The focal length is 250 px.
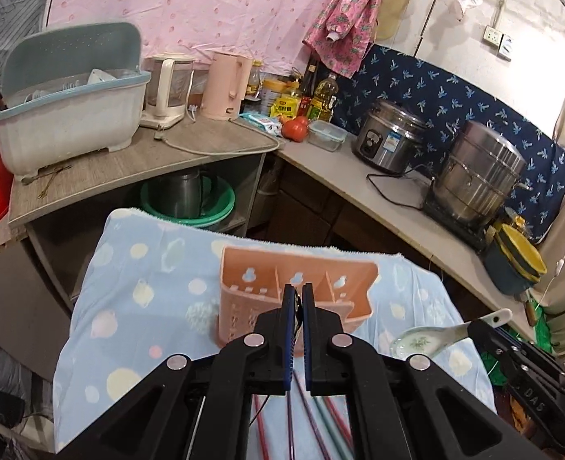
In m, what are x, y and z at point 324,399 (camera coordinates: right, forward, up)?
(0.053, 0.284, -0.232)

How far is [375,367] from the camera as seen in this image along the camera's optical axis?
0.06 meters

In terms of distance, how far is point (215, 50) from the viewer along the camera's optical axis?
2.418 feet

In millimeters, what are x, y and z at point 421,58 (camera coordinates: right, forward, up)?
(680, 894, 858)

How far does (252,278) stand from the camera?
0.30 meters

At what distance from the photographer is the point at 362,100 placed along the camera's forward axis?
112.7cm

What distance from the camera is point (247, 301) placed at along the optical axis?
231 millimetres

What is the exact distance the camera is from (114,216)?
0.40m

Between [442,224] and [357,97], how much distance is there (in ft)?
2.63

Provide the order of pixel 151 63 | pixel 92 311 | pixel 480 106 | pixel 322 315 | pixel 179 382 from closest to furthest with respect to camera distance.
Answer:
pixel 179 382, pixel 322 315, pixel 92 311, pixel 151 63, pixel 480 106

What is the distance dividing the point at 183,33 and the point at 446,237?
3.623 feet

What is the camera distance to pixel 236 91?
75.5cm

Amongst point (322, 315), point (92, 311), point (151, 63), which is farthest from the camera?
point (151, 63)

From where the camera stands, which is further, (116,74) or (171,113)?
(171,113)

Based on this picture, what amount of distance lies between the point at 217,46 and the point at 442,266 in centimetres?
104.9

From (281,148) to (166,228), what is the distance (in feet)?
1.71

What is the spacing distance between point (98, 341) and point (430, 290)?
62.7cm

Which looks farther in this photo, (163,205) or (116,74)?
(163,205)

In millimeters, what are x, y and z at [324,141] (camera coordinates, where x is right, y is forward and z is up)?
(156, 900, 334)

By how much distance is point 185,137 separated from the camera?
25.28 inches

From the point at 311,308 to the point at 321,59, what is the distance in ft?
4.13

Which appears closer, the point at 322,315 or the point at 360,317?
the point at 322,315

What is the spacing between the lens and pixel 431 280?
503mm
